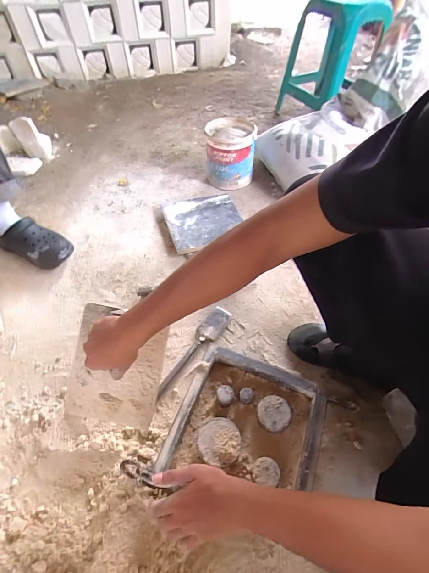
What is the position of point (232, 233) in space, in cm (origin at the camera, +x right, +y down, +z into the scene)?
(2.2, -6.5, 35.8)

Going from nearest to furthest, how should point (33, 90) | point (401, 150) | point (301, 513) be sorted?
point (401, 150) < point (301, 513) < point (33, 90)

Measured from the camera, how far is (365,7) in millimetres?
1198

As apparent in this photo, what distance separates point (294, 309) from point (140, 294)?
1.366 ft

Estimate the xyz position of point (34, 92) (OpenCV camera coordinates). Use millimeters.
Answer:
(-947, -1015, 1538)

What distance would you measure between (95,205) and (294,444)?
930 mm

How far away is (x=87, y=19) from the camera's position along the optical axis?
148.4cm

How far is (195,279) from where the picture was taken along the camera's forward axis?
373mm

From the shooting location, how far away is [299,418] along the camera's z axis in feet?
1.75

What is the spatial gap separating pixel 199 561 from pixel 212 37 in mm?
2781

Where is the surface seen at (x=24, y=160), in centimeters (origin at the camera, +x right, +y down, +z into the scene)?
(-73.8, -48.9, 113.7)

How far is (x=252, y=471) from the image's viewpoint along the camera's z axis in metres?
0.47

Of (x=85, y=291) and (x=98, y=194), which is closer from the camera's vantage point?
(x=85, y=291)

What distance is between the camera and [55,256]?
0.79m

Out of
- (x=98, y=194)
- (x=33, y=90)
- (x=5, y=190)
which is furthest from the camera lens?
(x=33, y=90)

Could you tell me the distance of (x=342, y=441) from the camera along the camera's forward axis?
0.59 m

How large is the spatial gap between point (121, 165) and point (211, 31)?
165.0 centimetres

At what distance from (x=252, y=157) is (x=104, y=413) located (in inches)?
37.59

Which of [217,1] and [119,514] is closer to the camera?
[119,514]

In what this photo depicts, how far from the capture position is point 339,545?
256 millimetres

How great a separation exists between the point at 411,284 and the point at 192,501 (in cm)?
45.8

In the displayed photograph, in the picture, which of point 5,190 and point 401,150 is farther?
point 5,190

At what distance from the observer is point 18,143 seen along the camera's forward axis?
3.934ft
